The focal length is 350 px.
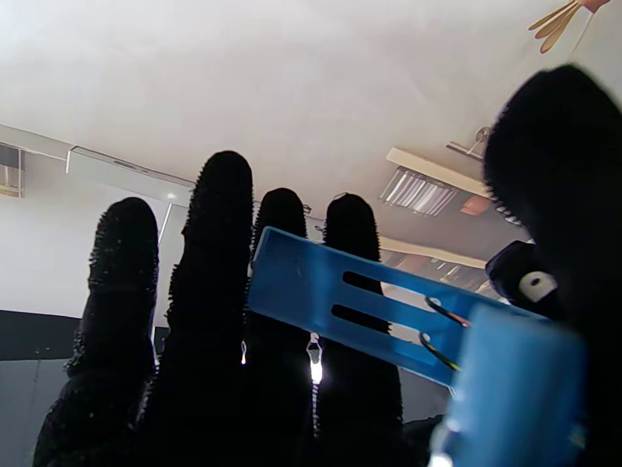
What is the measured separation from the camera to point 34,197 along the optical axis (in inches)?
24.50

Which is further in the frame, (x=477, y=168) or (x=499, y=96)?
(x=477, y=168)

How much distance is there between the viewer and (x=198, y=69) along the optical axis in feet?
1.78

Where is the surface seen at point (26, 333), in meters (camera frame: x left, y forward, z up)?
(1.545, 1.748, -0.545)

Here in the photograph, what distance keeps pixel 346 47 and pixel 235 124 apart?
21.9 centimetres

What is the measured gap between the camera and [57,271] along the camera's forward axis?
75.0 cm

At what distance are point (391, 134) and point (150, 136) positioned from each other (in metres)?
0.44

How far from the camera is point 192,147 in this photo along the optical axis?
62.2 cm

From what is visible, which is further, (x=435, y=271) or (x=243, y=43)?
(x=435, y=271)

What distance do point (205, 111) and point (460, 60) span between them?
1.426 ft

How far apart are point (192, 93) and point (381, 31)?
0.32 m

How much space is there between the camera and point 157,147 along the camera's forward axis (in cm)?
61.0

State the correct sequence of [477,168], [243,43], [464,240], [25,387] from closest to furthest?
[243,43]
[477,168]
[464,240]
[25,387]

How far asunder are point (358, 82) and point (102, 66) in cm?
41.0

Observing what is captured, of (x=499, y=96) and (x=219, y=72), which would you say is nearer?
(x=219, y=72)

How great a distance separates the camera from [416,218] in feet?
2.74

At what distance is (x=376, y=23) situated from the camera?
553mm

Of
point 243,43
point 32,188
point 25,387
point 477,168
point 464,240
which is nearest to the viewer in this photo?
point 243,43

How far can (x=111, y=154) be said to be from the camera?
601mm

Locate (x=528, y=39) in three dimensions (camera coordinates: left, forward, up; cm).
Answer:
(-35.3, 61.9, 31.9)

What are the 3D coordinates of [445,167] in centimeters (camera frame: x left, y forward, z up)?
(-26.7, 75.0, 13.5)

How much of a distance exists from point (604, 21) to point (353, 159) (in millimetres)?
454

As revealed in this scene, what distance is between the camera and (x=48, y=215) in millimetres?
652
